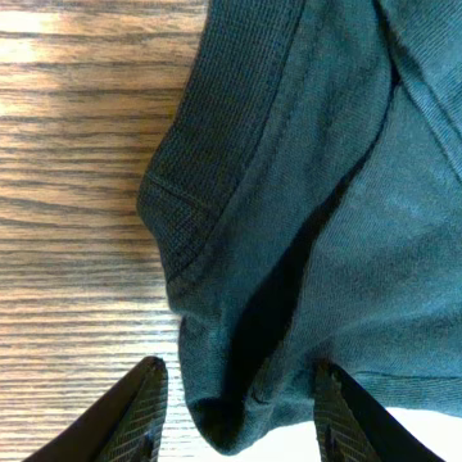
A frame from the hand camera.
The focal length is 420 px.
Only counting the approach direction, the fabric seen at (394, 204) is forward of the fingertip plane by 2.3 cm.
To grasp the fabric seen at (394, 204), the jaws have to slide right.
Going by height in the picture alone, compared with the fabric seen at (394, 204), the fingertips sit lower.
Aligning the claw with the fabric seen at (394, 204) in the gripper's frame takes 3.7 cm right and 3.4 cm up.
